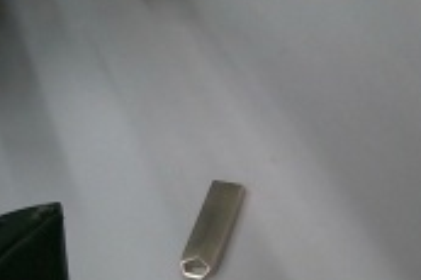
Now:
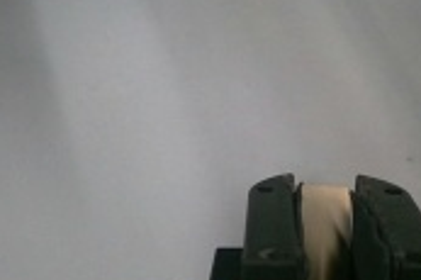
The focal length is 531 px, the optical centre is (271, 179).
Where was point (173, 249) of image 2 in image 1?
[136, 228]
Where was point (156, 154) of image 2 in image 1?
[124, 179]
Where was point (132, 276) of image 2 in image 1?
[112, 246]
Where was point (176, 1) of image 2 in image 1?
[134, 92]
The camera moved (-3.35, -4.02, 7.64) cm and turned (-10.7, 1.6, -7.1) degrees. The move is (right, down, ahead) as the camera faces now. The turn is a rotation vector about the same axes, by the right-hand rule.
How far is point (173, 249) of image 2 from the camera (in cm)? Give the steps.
Match in image 1: (136, 228)
Lens distortion: small
Corrected for the turn = (136, 228) rotated by (10.7, -1.6, 7.1) degrees = (121, 111)
Disparity in y = 111 - 249 = -138 px
Pixels from centre = 111 - 179 = -68 px
Depth = (focal length * move down - pixels from centre * move ahead) / disparity = (531 * (-4.02) - (-68) * 7.64) / (-138) = (-2134.62 - (-519.52)) / (-138) = -1615.1 / (-138) = 11.7 cm
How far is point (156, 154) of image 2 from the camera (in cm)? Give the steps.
Match in image 1: (124, 179)
Lens distortion: small
Corrected for the turn = (124, 179) rotated by (10.7, -1.6, 7.1) degrees = (112, 59)
Disparity in y = 59 - 154 = -95 px
Pixels from centre = 59 - 179 = -120 px
Depth = (focal length * move down - pixels from centre * move ahead) / disparity = (531 * (-4.02) - (-120) * 7.64) / (-95) = (-2134.62 - (-916.8)) / (-95) = -1217.82 / (-95) = 12.8 cm
